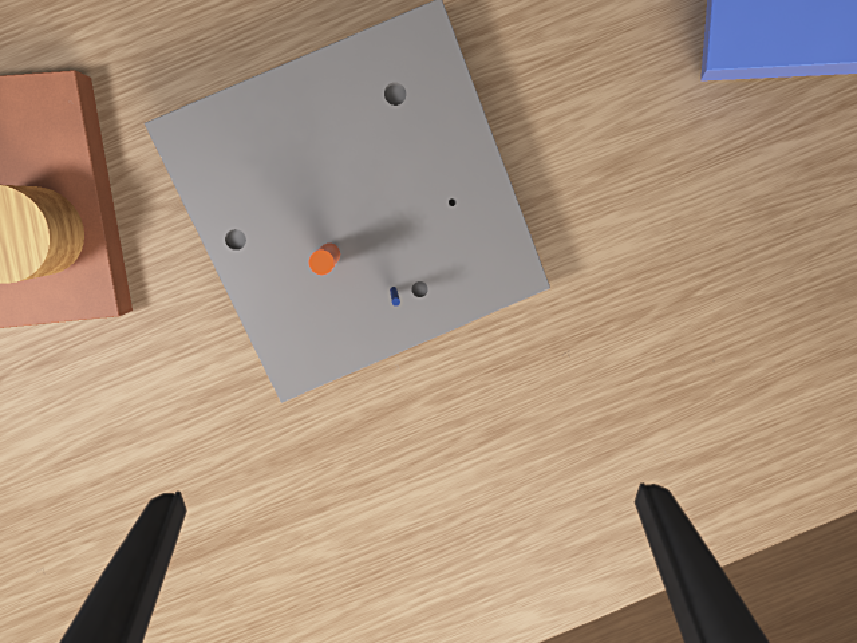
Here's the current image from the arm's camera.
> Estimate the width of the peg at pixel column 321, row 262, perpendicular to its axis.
~1 centimetre
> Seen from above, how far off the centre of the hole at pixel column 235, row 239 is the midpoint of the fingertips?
~9 centimetres
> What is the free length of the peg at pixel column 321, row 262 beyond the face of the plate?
~5 centimetres
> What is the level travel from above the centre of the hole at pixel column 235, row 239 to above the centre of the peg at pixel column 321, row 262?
~5 centimetres
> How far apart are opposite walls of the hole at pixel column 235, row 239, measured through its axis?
~1 centimetre
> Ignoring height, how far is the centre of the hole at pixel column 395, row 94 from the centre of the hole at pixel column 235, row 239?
~11 centimetres
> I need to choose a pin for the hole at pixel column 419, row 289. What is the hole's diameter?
~1 centimetre
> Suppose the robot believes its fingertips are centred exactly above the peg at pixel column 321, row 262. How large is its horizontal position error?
~5 centimetres
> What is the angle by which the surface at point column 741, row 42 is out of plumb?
~67°
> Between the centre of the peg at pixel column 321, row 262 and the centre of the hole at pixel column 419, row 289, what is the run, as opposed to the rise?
~5 centimetres
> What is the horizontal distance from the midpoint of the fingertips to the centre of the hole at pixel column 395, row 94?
~12 centimetres
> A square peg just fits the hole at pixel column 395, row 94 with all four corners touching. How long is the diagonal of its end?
~1 centimetre
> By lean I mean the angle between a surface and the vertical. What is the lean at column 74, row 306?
~90°
